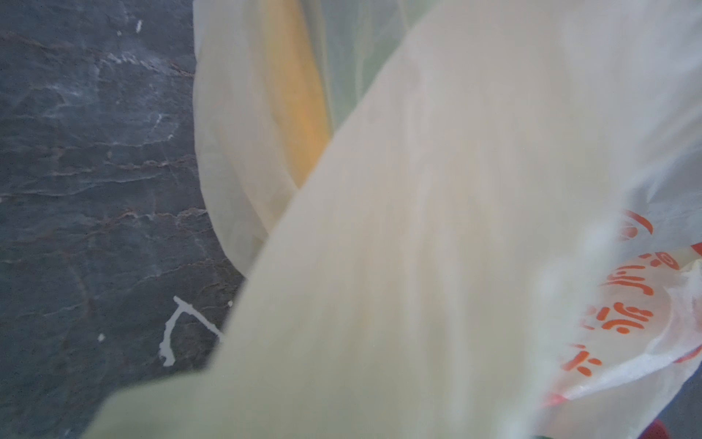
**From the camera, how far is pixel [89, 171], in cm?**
about 9.4 centimetres

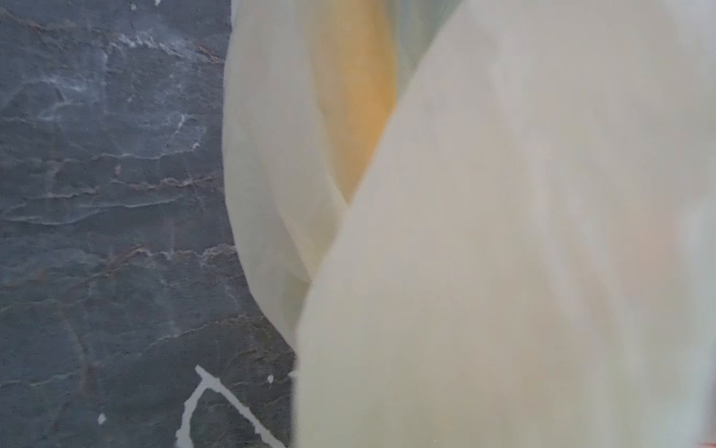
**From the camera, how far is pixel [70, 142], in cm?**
about 11.3 centimetres

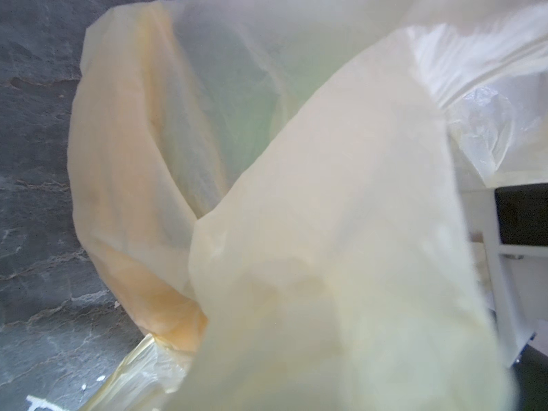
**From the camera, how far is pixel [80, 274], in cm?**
about 11.5 centimetres

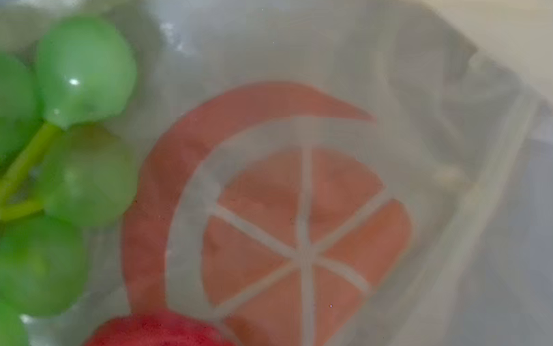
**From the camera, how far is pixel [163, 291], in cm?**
about 9.5 centimetres

